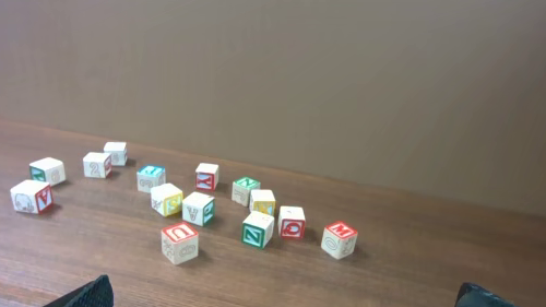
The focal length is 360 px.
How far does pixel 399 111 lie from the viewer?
57.1 centimetres

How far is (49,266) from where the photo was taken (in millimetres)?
359

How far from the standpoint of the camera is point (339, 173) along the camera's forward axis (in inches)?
24.70

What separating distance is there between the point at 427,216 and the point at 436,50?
0.25 m

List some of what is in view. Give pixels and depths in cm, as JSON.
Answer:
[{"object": "cubes", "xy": [179, 241], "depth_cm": 37.5}, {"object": "plain wall", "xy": [375, 73], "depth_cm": 55.9}]

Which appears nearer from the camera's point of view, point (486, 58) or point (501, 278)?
point (501, 278)

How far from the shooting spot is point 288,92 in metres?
0.60

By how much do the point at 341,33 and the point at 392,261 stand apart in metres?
0.34

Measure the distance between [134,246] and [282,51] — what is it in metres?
0.36

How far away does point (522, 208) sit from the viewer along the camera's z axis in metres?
0.58

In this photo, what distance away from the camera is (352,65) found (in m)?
0.56

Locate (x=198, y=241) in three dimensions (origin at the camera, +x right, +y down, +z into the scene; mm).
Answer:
(-89, 106, 422)

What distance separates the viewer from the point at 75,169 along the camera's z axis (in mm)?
557

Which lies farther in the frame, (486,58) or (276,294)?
(486,58)

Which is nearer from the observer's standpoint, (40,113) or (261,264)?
(261,264)

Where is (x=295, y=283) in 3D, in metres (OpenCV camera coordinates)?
(0.024, 0.140, 0.374)

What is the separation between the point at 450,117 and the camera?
56.0 centimetres

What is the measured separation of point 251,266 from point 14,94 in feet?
2.01
